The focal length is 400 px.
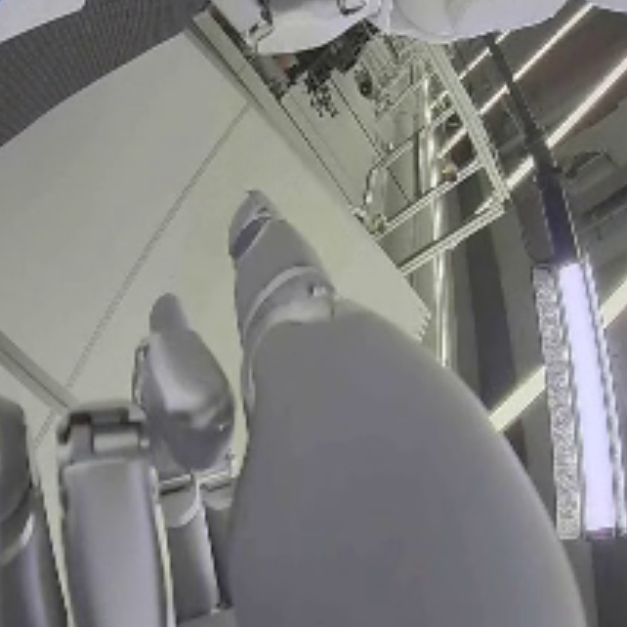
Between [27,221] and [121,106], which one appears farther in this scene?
[121,106]

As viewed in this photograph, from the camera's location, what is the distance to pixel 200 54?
1201 millimetres

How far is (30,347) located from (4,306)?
0.10 m

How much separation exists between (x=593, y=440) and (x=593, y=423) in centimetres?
2.2

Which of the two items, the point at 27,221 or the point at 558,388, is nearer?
the point at 558,388

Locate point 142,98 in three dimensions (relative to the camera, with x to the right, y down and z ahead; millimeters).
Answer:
(-503, -530, 1073)

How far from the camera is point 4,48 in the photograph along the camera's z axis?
241 millimetres

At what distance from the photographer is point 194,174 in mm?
1175

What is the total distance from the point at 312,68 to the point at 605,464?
70.63 inches

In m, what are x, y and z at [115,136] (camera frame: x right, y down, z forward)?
(-0.550, -0.415, 1.009)

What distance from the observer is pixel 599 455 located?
486 millimetres

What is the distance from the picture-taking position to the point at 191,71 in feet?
3.89

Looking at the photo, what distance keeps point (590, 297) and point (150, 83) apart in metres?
1.21

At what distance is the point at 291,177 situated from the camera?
51.69 inches

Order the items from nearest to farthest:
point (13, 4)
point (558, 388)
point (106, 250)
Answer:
1. point (13, 4)
2. point (558, 388)
3. point (106, 250)

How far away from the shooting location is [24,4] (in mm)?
228

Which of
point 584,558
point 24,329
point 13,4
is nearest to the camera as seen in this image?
point 13,4

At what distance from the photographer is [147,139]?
1080 mm

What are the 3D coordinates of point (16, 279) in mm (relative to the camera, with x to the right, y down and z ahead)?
(-686, -80, 766)

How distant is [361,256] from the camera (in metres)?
1.40

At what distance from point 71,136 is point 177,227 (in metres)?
0.37

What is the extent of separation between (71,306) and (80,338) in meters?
0.07

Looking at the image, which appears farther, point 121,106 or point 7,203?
point 121,106
